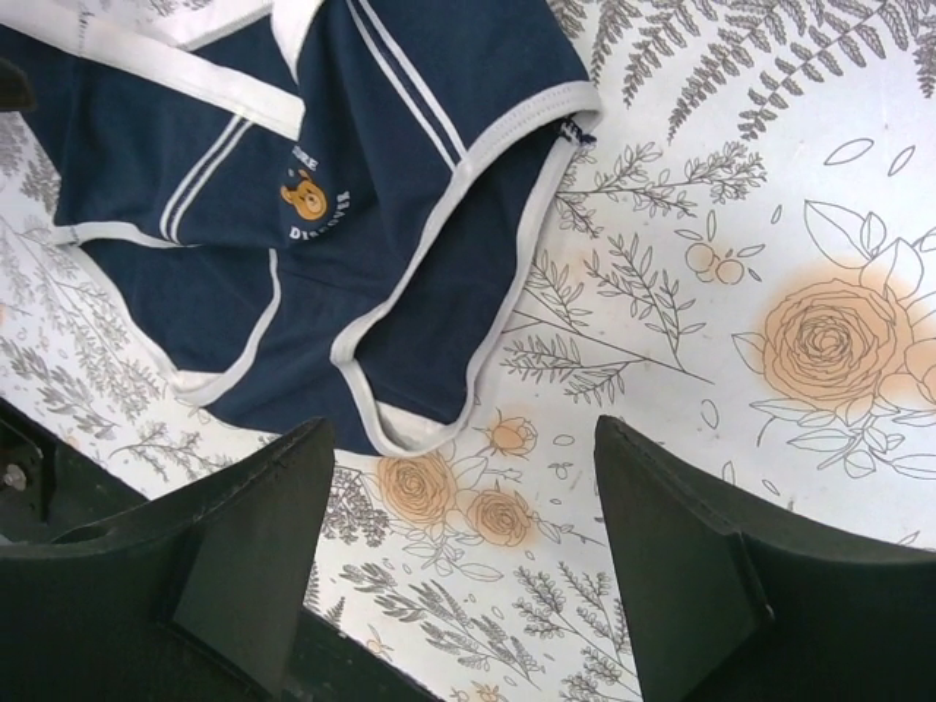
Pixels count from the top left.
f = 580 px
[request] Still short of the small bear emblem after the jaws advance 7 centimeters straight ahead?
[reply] Yep
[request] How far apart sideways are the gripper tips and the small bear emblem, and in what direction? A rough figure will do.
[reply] Left: 6 centimeters
